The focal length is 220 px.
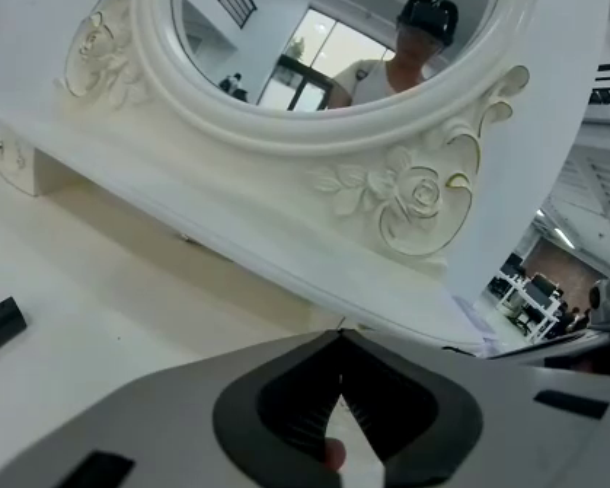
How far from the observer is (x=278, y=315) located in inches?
9.93

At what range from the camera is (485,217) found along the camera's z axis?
0.273m

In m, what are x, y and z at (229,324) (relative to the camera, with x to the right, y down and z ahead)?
(-0.076, 0.079, 0.214)

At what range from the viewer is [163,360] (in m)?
0.154

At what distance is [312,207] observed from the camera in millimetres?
266

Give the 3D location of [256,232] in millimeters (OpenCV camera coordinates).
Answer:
(-43, -10, 199)

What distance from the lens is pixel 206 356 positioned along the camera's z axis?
175 millimetres

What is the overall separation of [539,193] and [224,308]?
0.516 metres

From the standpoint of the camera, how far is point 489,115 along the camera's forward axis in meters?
0.187

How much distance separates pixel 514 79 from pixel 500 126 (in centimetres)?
7.0

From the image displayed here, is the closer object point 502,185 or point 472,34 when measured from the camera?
point 472,34

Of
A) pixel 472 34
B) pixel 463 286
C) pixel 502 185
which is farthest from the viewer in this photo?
pixel 463 286

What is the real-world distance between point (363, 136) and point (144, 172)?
22.7 cm

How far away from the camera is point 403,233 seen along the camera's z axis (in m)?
0.269

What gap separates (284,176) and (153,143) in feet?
0.591

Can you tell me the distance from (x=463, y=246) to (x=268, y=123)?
330 mm

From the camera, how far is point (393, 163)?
232 millimetres

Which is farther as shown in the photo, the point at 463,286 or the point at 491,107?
the point at 463,286

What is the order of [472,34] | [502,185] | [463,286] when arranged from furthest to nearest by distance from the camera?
[463,286] → [502,185] → [472,34]

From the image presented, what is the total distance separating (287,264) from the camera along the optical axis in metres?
0.176

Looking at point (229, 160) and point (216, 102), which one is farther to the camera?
point (229, 160)

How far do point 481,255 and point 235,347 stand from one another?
1.255 feet

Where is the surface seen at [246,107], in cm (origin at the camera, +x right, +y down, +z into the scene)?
(-6.7, -14.7, 21.3)
